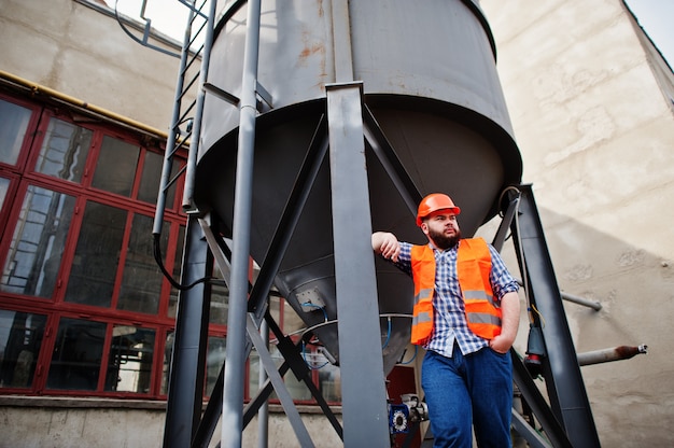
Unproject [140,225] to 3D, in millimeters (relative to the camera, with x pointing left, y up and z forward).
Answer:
(2781, -23, 6395)

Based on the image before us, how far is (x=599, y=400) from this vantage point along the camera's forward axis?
5.39 metres

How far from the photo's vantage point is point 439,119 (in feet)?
9.18

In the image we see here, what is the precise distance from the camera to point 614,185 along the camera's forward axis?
582 centimetres

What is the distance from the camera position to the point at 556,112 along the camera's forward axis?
682cm

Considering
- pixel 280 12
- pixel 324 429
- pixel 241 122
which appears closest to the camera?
pixel 241 122

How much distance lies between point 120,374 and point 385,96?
483cm

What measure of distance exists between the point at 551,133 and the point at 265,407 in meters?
5.58

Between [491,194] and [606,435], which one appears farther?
[606,435]

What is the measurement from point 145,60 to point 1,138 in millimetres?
2651

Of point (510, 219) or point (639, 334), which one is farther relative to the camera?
point (639, 334)

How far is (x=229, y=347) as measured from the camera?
2.18 metres

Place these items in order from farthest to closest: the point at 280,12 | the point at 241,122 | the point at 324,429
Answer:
the point at 324,429 > the point at 280,12 > the point at 241,122

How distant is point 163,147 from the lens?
698 cm

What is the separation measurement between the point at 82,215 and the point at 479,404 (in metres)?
5.68

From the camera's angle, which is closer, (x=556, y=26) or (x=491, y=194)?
(x=491, y=194)

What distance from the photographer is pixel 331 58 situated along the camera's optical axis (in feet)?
8.80

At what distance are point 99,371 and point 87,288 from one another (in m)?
1.03

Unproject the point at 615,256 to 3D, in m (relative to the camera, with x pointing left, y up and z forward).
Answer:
(-3.43, -0.40, 5.57)

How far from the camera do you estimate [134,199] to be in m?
6.45

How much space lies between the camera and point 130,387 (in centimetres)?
552

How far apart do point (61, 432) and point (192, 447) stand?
112 inches

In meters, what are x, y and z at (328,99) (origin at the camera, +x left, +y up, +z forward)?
(0.04, 0.67, 2.45)
